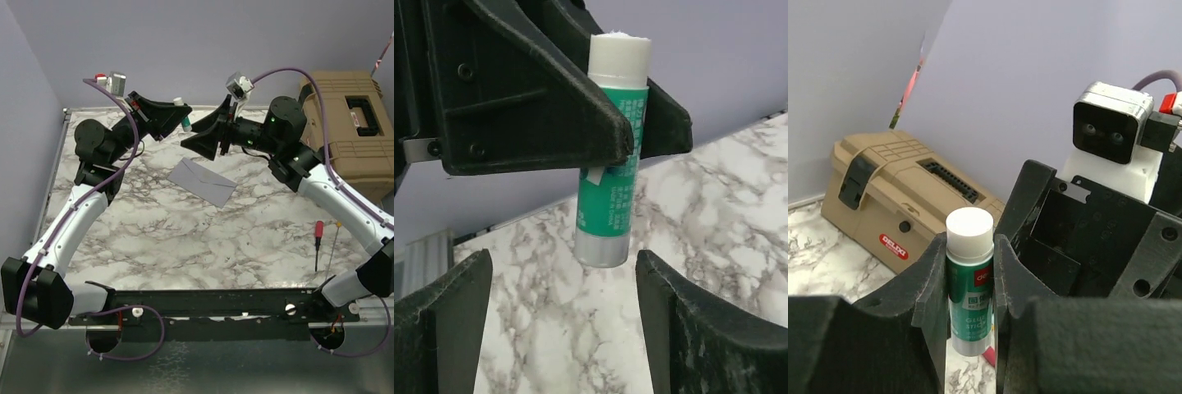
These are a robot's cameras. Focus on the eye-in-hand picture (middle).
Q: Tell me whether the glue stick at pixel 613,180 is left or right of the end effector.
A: To line up with the glue stick at pixel 613,180, the gripper must shift right.
